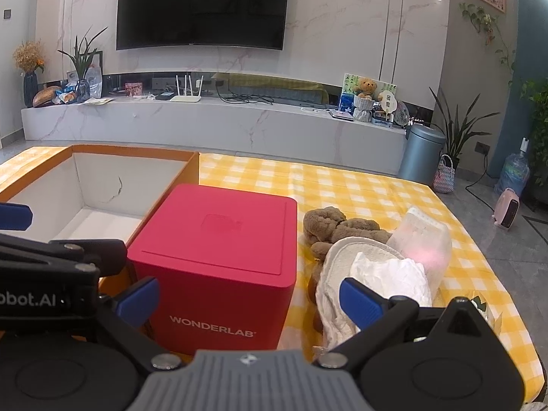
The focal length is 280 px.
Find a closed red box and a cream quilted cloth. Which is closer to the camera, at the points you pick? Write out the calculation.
Closed red box: at (224, 245), depth ≈ 19.3 cm
Cream quilted cloth: at (331, 279), depth ≈ 24.9 cm
Compare the depths: 19.3 < 24.9
Closer: closed red box
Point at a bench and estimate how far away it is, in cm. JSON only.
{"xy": [388, 191], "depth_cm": 54.6}
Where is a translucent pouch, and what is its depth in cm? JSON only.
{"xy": [425, 239], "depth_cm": 28.8}
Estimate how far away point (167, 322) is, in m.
0.199
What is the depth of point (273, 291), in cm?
16.5
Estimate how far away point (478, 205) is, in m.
1.465
